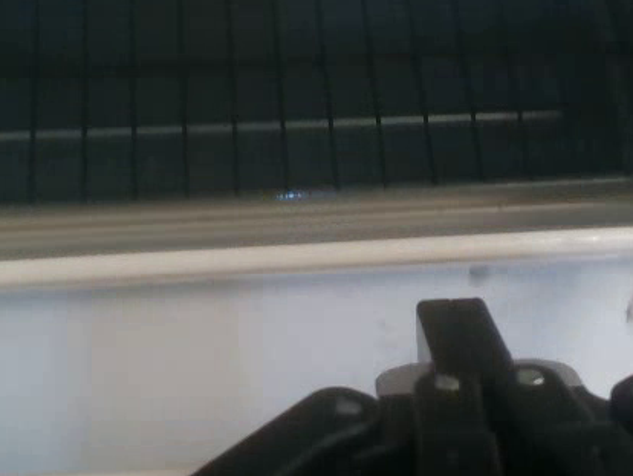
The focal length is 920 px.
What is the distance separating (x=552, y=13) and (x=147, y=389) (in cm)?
28.6

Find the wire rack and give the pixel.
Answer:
(256, 63)

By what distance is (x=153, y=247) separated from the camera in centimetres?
40.5

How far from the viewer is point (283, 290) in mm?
456

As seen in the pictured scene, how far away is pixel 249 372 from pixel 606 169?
0.201 metres

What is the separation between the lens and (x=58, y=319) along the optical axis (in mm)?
439

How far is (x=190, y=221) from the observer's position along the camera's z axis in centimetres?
41.1

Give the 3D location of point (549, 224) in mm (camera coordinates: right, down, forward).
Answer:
(110, -7, 441)

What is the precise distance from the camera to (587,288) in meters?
0.470

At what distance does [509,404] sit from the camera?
134 millimetres

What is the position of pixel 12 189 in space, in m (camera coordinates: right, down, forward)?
(-0.145, -0.023, 0.438)

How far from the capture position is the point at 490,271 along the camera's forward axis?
46.9 cm

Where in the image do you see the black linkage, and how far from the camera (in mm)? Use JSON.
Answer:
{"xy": [459, 447], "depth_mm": 117}

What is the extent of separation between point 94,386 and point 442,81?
0.230 meters

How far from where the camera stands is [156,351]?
43.9cm

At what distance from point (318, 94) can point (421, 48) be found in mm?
61
